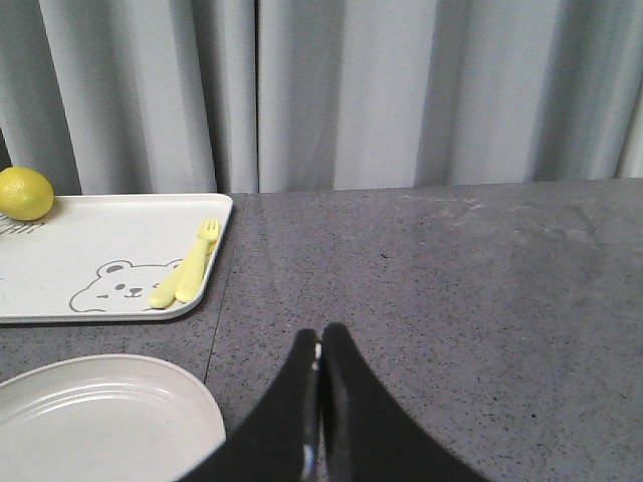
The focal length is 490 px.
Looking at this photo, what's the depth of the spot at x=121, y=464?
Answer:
~32.5 centimetres
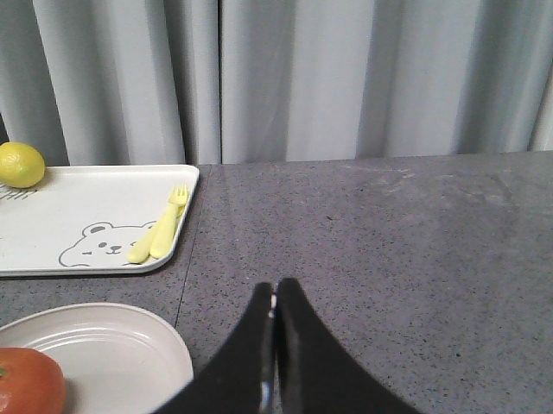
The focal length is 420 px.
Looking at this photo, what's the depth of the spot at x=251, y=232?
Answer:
~52.5 centimetres
